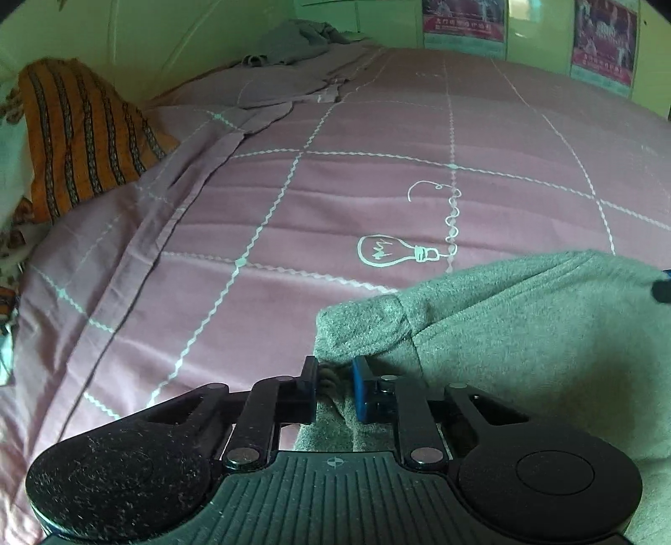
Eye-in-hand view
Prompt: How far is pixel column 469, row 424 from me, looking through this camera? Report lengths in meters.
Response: 0.070 m

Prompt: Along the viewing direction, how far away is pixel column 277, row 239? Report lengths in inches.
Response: 9.2 in

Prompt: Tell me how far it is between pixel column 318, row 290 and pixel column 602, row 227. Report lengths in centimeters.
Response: 24.8 cm

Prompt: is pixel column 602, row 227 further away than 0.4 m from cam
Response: no

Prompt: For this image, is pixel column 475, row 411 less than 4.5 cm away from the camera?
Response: no

